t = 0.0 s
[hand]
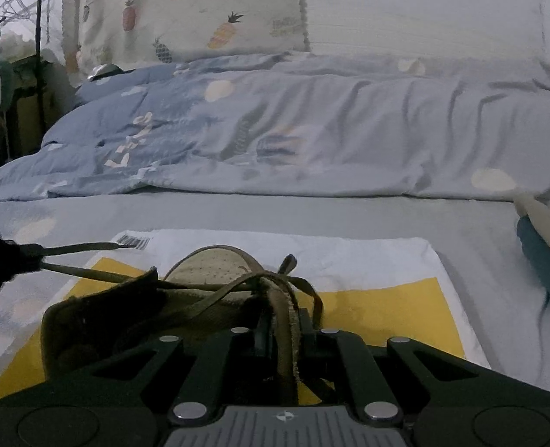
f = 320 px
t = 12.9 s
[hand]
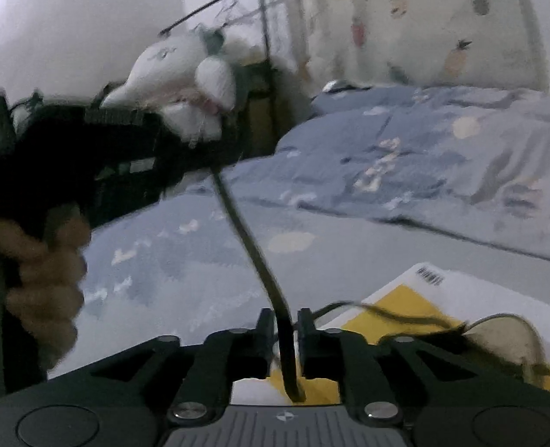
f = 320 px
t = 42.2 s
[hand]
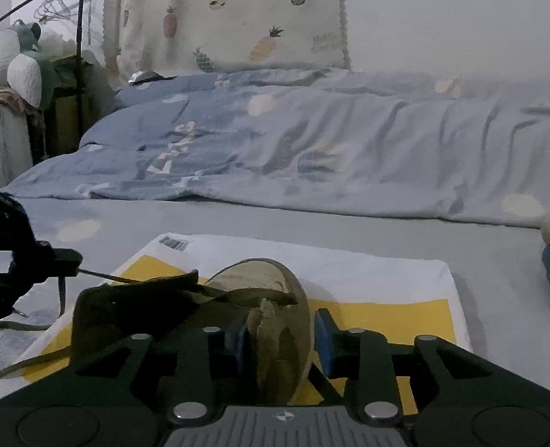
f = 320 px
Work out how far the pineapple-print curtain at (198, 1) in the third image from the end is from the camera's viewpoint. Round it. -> roughly 104 centimeters
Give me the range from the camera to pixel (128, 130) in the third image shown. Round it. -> roughly 99 centimeters
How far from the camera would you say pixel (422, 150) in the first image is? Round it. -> roughly 63 centimeters
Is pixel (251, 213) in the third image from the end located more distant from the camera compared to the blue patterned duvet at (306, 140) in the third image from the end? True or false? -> false
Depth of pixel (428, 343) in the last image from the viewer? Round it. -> roughly 8 centimeters
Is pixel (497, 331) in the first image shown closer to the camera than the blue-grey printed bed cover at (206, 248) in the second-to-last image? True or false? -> true
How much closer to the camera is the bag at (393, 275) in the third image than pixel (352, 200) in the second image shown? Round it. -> 38 centimeters
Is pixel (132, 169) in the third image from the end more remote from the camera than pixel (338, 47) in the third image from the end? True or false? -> false
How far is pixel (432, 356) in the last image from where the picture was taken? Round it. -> roughly 7 centimeters
